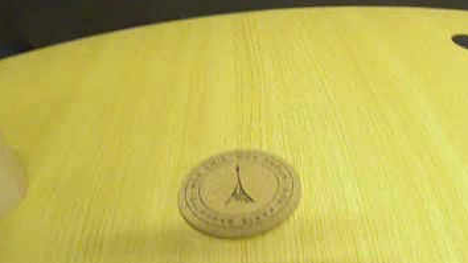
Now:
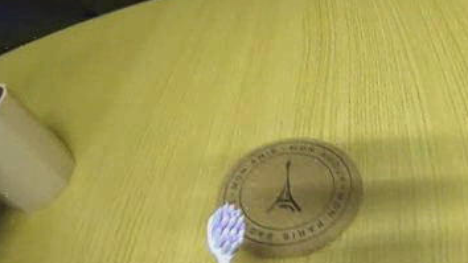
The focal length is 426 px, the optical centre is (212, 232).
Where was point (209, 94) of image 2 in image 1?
[156, 116]
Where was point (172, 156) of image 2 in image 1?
[129, 165]
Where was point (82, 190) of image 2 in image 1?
[43, 197]
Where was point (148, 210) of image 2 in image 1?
[113, 209]
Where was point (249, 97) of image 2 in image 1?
[193, 118]
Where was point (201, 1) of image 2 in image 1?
[137, 40]
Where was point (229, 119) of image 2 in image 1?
[177, 136]
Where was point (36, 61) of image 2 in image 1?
out of view
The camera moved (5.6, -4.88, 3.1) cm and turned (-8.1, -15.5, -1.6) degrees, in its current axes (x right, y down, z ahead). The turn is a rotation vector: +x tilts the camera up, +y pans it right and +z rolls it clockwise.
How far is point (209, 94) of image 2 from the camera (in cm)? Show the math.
Match in image 1: (156, 116)
Lens distortion: too large to triangulate
Estimated depth ≈ 33.4 cm
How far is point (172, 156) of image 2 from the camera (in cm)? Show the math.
Match in image 1: (129, 165)
Lens distortion: too large to triangulate
Estimated depth ≈ 30.9 cm
